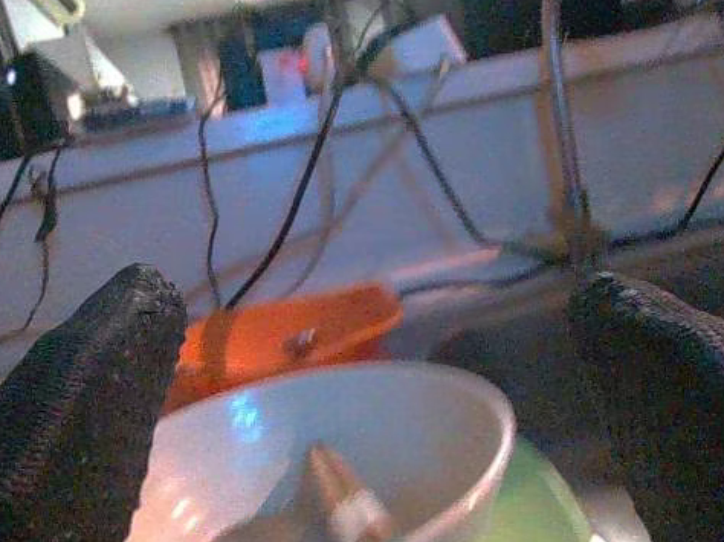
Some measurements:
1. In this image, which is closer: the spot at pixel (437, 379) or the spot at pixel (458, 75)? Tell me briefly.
It looks like the spot at pixel (437, 379) is nearer.
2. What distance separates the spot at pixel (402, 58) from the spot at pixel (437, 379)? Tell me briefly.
Around 422 millimeters, point to point.
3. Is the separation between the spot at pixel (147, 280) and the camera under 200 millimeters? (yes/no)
Yes
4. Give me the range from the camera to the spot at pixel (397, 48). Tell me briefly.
Maybe 596 millimeters.
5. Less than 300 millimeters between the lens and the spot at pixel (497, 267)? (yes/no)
No
